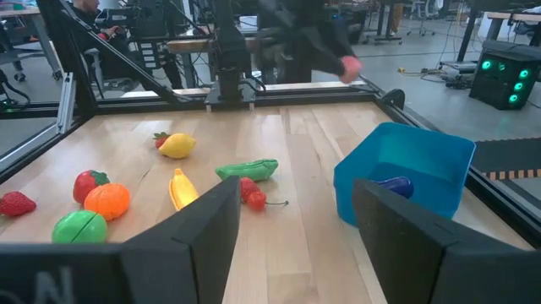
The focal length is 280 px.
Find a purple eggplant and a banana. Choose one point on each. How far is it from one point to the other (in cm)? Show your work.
Purple eggplant: pixel (399, 184), depth ≈ 35.3 cm
Banana: pixel (183, 192), depth ≈ 35.3 cm
Difference in the image plane ≈ 27.9 cm
Depth difference = 35.3 − 35.3 = 0.0 cm
Straight-line distance = √(difference in the image plane² + depth difference²) = √(27.9² + 0.0²) = 27.9 cm
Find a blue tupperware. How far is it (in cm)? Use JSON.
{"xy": [407, 151], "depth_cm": 43.0}
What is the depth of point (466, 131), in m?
2.401
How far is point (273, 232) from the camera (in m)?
0.334
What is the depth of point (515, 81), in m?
2.701
